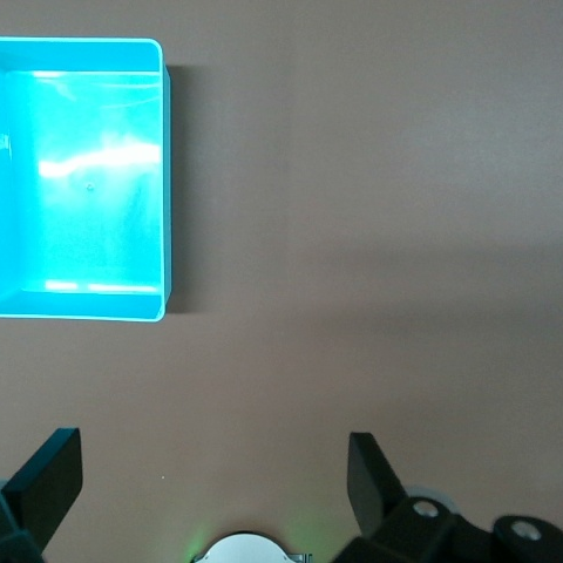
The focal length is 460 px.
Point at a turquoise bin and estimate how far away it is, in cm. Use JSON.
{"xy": [61, 120], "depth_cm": 60.6}
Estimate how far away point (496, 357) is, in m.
0.657
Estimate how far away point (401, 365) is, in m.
0.662
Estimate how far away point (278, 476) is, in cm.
70.2
